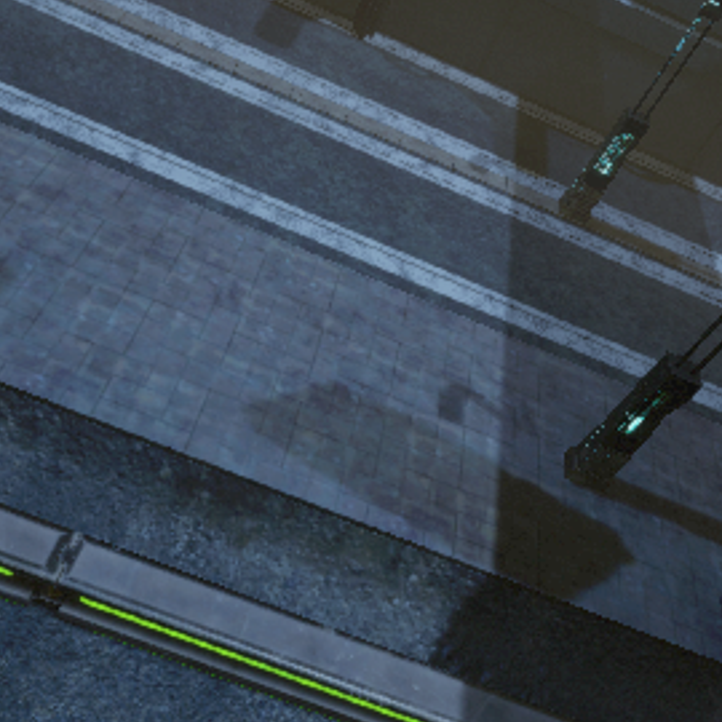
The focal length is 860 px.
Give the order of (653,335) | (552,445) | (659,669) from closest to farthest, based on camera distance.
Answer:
(659,669) → (552,445) → (653,335)

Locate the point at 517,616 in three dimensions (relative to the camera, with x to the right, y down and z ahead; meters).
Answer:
(2.05, 3.42, 11.50)

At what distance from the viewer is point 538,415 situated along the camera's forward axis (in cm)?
1388

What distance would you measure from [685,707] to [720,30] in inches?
612

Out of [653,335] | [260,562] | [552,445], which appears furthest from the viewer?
[653,335]

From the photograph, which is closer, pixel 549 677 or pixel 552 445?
pixel 549 677

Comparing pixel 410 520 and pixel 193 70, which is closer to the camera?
pixel 410 520

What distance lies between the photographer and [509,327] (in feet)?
49.9

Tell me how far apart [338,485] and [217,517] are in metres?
1.63

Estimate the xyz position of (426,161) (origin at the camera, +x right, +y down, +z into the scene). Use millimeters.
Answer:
(1323, -4178, 18206)

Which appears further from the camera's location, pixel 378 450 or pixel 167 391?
pixel 378 450

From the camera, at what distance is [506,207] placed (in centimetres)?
1809

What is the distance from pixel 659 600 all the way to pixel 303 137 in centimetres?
1055

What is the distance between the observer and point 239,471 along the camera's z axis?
35.6 ft

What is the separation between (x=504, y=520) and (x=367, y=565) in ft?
6.99

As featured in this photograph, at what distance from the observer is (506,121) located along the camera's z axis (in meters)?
20.9

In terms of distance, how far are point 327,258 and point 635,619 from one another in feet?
24.1

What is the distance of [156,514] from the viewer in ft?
35.3

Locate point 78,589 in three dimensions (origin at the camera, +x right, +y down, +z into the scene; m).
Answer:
(-3.17, 2.56, 9.36)

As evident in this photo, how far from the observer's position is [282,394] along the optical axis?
12.0m

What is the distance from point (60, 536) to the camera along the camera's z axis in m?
9.68

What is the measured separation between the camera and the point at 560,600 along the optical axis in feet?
37.6

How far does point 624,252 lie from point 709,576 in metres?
8.00
